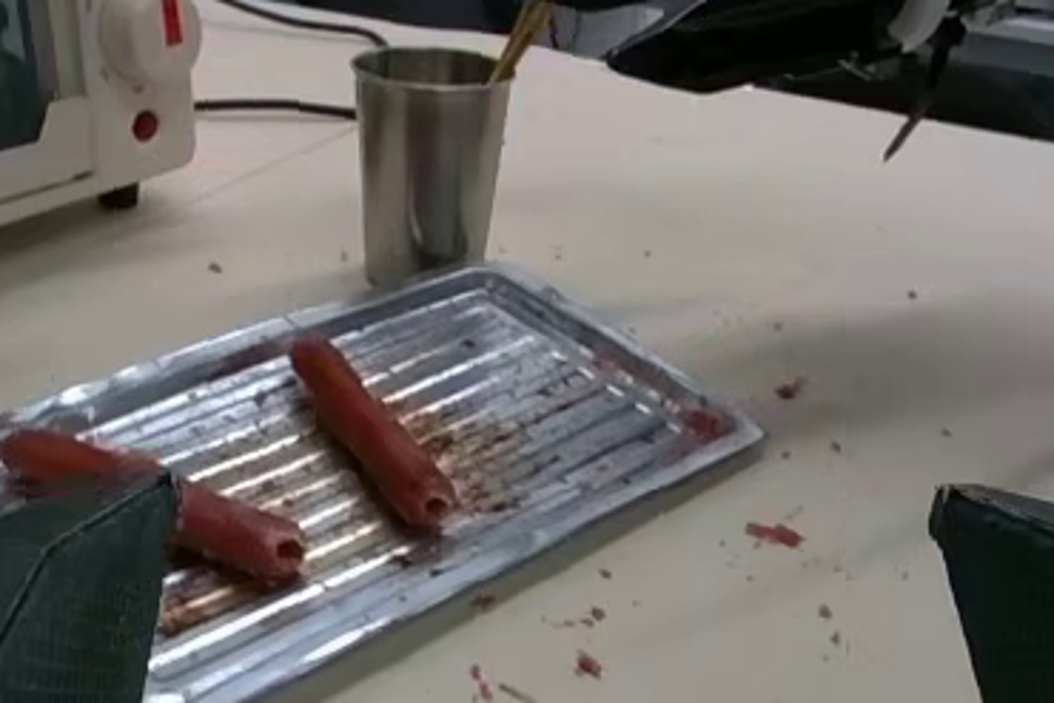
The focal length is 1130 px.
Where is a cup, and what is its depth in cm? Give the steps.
Location: (428, 103)
Opposite edges: (429, 49), (442, 265)
Apparent span = √((442 − 429)² + (265 − 49)²) = 216 px
Physical span ≈ 8.1 cm
Depth = focal length × physical span ÷ apparent span = 1130 × 8.1 ÷ 216 = 42.4 cm
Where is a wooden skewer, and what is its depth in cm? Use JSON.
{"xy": [534, 15], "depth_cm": 36.7}
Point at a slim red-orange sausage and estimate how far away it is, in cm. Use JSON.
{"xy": [408, 479], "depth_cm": 30.3}
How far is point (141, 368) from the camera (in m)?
0.35
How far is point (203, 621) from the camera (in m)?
0.26
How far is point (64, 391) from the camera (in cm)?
35.0
